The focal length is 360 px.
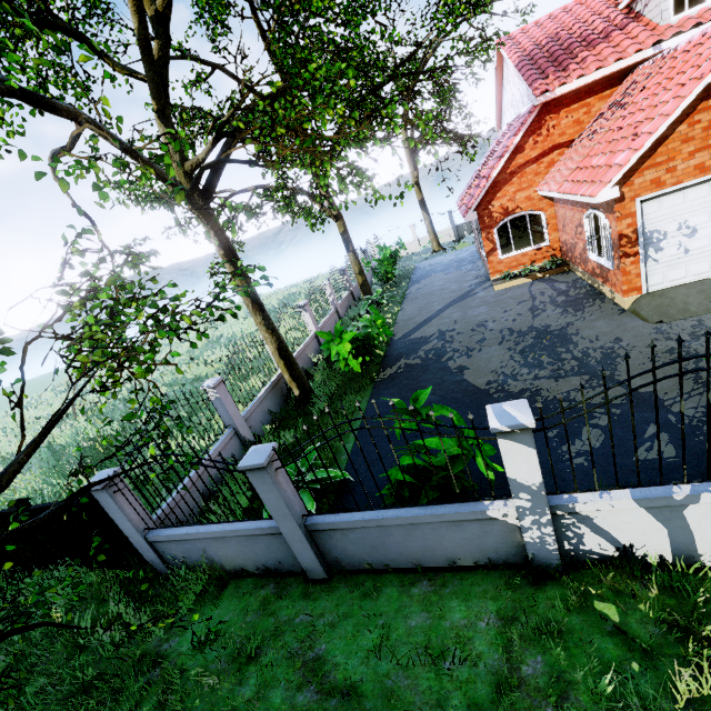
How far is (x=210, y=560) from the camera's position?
6301 mm

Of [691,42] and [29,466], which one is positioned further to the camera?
[29,466]

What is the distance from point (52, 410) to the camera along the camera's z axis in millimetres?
25328

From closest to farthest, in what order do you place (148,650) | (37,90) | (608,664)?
(608,664) < (148,650) < (37,90)

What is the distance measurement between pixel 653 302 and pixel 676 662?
899cm

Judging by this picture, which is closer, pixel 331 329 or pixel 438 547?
pixel 438 547

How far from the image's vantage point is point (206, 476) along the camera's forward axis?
26.7ft

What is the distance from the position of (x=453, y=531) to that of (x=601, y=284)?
10447mm

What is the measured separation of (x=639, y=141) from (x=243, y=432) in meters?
11.9

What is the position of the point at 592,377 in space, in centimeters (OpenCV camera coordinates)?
(526, 48, 789)

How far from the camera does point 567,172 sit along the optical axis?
1179 centimetres

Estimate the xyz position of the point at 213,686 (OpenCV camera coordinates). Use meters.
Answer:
(-1.83, 4.27, 4.60)

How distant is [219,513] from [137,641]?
7.63 feet

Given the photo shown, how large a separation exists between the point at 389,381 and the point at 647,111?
9569 mm

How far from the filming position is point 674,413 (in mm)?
6207

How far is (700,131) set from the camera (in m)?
8.07

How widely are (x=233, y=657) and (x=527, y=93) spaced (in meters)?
19.9

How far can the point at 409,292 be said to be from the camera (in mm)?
20391

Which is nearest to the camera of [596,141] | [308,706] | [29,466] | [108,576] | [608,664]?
[608,664]

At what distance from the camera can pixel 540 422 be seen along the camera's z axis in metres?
7.20

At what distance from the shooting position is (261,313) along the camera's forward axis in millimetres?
10359

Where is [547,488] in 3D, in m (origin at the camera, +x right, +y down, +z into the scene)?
(3.12, 2.16, 5.79)

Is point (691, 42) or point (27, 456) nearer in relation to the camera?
point (27, 456)
